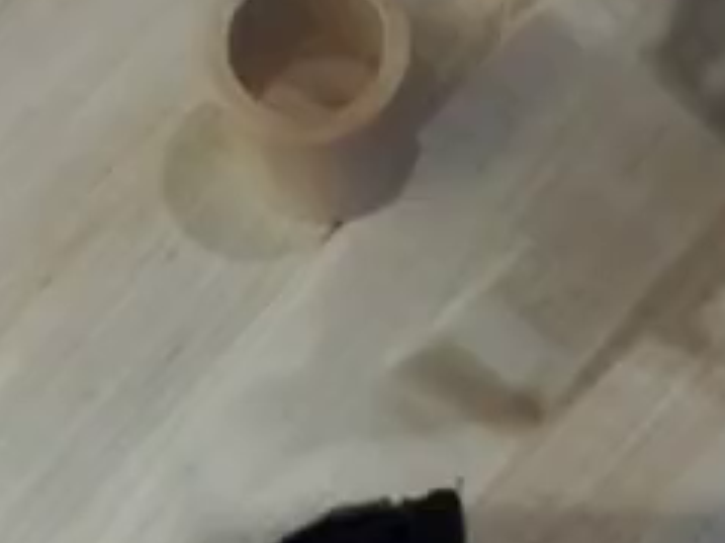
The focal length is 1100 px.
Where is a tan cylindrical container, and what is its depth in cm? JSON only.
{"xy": [310, 34], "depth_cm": 33.3}
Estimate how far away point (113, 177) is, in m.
0.36
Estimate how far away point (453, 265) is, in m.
0.35
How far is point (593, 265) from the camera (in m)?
0.36
